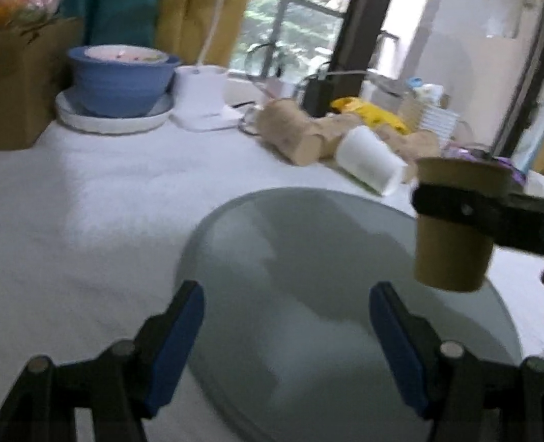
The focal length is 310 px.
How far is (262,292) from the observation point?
0.208 metres

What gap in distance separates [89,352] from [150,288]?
0.199ft

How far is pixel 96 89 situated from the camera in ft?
1.020

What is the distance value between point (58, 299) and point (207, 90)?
37.5 centimetres

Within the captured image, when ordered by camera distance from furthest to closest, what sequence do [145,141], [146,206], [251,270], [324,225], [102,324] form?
[145,141], [324,225], [146,206], [251,270], [102,324]

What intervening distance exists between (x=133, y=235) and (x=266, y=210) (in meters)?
0.127

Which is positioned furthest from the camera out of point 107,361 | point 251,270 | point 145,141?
point 145,141

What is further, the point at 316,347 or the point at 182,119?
the point at 182,119

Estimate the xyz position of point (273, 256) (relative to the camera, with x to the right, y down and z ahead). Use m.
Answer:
(0.001, 0.028, 0.243)

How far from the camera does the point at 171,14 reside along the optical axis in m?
0.375

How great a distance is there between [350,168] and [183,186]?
0.732 feet

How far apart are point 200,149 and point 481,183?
1.021 ft

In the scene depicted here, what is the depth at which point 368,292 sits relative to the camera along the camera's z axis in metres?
0.235

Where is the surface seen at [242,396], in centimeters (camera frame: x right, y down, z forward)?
(-1.6, 9.1, 14.3)

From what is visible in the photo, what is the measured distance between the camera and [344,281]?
0.239 meters

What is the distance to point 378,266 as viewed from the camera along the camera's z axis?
0.873 ft

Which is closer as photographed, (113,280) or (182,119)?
(113,280)

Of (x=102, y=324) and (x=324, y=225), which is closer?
(x=102, y=324)

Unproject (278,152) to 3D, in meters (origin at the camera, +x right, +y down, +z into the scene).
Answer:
(0.008, -0.096, 0.429)

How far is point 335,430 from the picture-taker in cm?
13.6

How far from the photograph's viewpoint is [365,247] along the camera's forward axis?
28.5 cm

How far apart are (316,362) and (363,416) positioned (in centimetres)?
4.4

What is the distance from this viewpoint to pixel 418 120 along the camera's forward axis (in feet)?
1.809
